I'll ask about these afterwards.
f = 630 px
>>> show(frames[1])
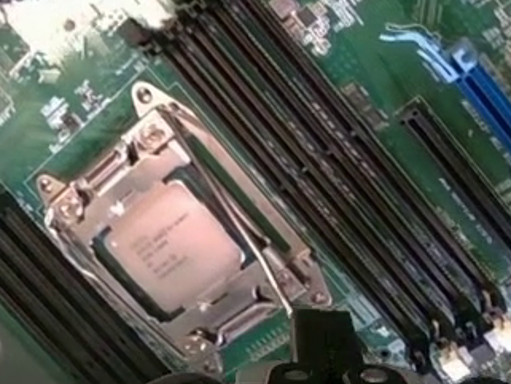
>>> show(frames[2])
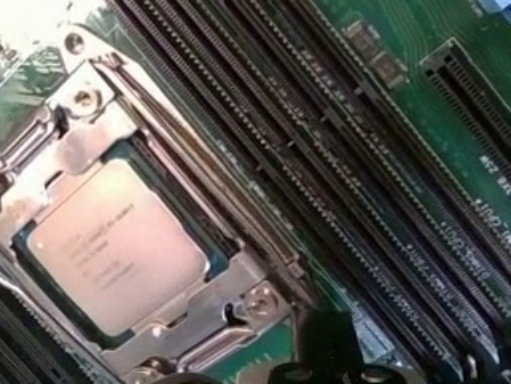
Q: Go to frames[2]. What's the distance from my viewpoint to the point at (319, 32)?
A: 13.8 cm
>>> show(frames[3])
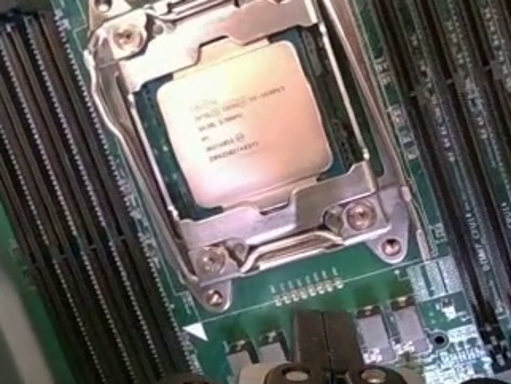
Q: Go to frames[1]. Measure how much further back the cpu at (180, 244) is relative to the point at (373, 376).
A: 11.5 cm
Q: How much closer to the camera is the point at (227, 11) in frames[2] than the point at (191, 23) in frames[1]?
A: 5.8 cm
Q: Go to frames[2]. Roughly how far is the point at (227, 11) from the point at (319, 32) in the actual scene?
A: 2.2 cm
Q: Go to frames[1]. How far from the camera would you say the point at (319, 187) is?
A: 21.0 cm
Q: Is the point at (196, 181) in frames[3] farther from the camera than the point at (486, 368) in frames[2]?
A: Yes
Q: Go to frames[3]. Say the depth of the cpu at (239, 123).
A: 17.7 cm
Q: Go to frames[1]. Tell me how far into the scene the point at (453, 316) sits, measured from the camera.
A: 21.6 cm
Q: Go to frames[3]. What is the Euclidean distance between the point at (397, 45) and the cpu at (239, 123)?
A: 4.9 cm
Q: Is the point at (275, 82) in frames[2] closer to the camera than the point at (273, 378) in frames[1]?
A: No
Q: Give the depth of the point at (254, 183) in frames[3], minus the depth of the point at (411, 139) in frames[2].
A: 3.8 cm
